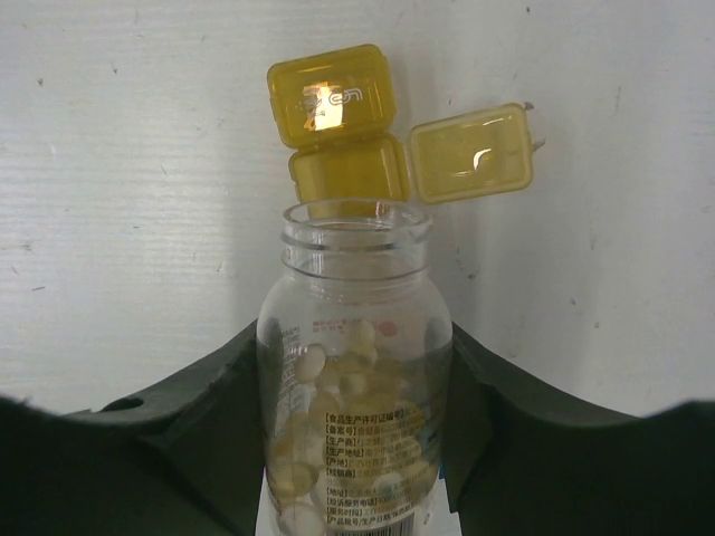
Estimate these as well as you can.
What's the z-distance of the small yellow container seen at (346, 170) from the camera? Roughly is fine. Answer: around 15 centimetres
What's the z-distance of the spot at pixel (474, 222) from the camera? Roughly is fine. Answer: around 18 centimetres
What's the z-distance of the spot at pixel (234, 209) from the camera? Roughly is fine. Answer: around 18 centimetres
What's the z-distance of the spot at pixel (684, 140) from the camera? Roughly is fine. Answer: around 18 centimetres
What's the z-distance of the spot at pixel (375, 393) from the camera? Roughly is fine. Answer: around 10 centimetres
